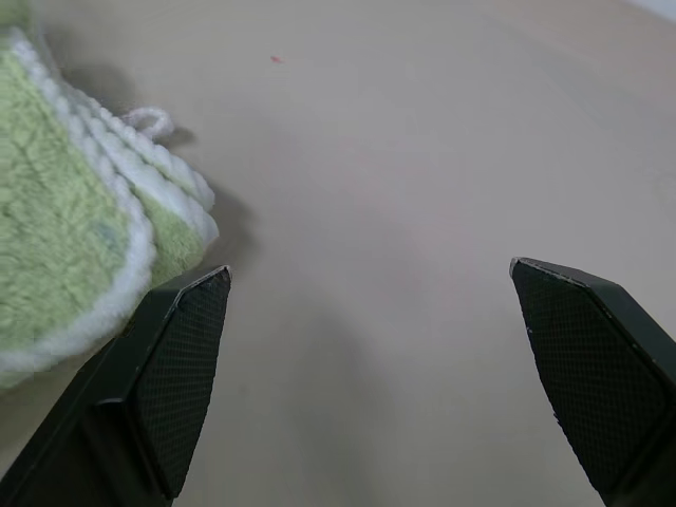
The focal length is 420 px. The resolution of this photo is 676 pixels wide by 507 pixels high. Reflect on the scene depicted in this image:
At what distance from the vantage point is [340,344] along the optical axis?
150 mm

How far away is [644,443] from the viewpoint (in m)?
0.060

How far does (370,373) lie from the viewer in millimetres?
145

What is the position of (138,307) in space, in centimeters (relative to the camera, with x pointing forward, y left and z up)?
(7.3, 3.4, -1.0)

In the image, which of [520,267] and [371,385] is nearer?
[520,267]

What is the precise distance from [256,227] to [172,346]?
0.111 meters

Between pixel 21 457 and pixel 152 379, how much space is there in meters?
0.017

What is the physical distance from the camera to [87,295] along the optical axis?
120 mm

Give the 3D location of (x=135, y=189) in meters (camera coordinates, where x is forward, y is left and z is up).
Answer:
(0.138, 0.066, 0.021)

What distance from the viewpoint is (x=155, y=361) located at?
0.208ft

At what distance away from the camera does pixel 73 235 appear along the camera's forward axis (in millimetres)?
126

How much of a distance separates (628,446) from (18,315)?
0.143 metres

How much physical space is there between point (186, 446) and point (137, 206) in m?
0.085

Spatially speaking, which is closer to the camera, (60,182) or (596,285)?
(596,285)

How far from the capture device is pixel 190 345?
76 millimetres

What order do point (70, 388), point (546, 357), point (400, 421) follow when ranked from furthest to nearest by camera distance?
point (400, 421)
point (546, 357)
point (70, 388)

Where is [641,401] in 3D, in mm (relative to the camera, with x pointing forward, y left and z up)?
(61, -45, -22)

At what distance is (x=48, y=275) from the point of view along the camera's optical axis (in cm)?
12.0

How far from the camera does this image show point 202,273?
94mm

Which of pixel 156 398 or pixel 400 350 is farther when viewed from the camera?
pixel 400 350

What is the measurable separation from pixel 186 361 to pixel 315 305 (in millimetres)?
87

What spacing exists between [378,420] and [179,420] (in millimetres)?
78

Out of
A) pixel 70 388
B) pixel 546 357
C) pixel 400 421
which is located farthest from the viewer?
pixel 400 421
